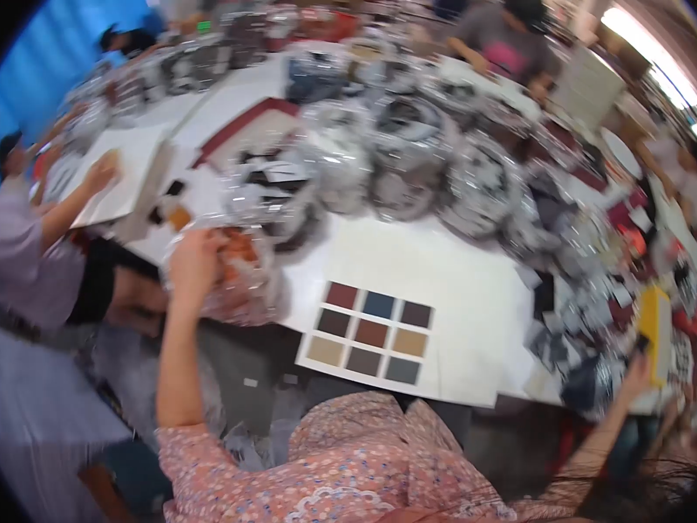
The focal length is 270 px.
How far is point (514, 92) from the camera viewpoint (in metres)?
0.760

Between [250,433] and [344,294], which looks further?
[250,433]

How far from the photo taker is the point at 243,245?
1.473ft

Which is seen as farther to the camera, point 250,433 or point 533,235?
point 250,433

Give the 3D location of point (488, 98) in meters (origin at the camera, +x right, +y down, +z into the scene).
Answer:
(0.421, -0.506, 0.632)

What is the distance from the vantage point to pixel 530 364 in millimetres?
476

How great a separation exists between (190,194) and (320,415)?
2.235 feet

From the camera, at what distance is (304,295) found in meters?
0.557

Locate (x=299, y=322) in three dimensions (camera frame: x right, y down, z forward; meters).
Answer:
(-0.101, 0.124, 0.534)

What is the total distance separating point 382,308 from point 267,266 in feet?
0.805

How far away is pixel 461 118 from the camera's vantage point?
625 mm

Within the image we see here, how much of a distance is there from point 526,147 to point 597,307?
1.578 feet

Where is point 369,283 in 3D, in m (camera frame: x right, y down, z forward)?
(0.044, 0.045, 0.564)

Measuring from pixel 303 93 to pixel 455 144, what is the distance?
18.78 inches

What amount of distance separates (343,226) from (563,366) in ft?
2.156

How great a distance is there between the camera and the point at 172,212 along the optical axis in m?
0.640

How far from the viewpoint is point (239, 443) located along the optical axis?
982mm

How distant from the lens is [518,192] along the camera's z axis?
47.9 centimetres

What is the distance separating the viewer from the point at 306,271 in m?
0.577

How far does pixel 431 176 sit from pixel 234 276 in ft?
1.409
